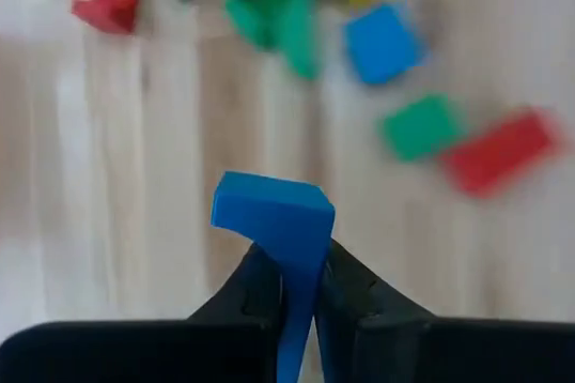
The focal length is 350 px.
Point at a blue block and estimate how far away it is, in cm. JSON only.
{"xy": [384, 45], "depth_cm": 19.7}
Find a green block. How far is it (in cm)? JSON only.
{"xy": [422, 131], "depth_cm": 19.6}
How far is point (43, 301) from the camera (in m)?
0.274
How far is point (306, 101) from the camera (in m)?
0.227
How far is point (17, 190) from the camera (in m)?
0.272
